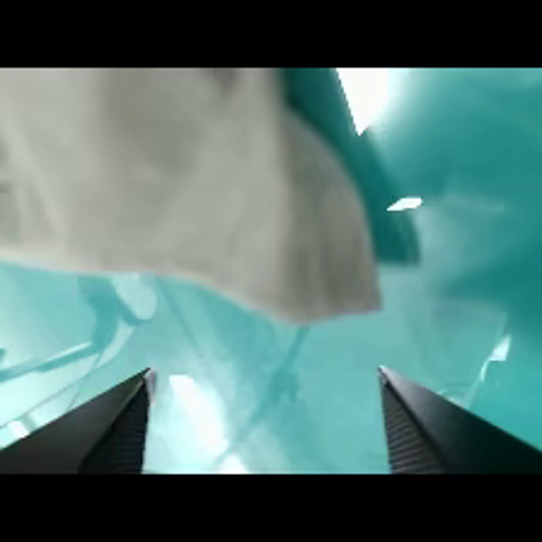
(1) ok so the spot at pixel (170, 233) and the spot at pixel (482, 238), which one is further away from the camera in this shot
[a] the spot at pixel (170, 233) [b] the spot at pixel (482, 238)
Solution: [a]
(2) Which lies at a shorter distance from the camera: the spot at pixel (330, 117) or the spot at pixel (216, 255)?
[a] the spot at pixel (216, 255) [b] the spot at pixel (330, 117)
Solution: [b]
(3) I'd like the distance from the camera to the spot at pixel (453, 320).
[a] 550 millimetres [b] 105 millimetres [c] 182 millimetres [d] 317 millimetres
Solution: [c]
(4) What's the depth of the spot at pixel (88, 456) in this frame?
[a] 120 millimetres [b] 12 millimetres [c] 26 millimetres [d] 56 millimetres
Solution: [a]
